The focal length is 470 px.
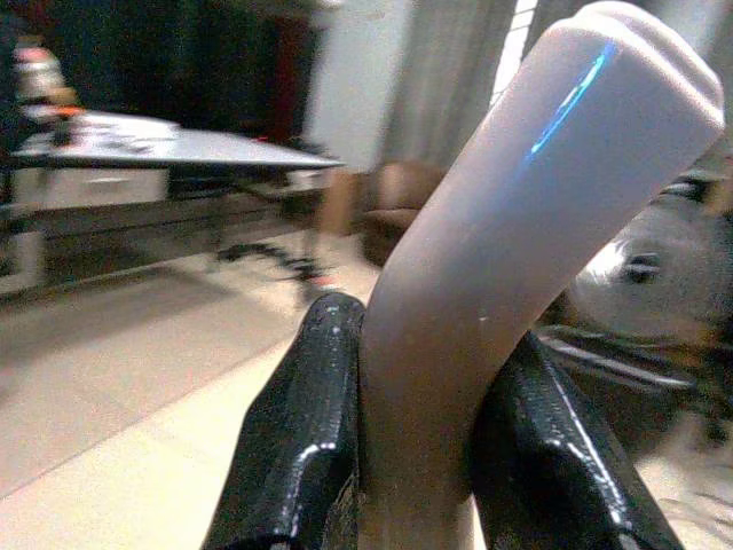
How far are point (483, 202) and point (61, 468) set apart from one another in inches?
45.62

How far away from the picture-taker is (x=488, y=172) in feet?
0.200

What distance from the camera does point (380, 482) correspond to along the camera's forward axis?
0.242 feet

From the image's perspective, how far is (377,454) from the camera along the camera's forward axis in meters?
0.072

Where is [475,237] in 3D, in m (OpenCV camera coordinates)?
(0.014, -0.004, 0.060)

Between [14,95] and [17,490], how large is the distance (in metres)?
0.761

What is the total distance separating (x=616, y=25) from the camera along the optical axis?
0.200 ft

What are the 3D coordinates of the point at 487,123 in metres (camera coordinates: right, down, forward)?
(0.017, -0.021, 0.065)

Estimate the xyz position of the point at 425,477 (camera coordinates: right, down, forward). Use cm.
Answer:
(0.9, 3.2, 7.1)

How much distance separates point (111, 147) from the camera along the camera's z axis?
108.3 cm

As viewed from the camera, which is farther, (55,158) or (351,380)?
(55,158)

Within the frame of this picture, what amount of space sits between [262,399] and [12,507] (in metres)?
1.108

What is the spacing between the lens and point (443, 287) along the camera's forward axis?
0.201 ft

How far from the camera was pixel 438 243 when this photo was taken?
62 millimetres

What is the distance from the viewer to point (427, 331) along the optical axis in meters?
0.062

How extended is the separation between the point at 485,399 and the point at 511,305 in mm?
15

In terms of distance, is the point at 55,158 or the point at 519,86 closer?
the point at 519,86

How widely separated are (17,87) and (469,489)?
115.2cm

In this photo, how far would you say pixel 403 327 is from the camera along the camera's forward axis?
0.064 metres

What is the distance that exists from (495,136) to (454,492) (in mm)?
55
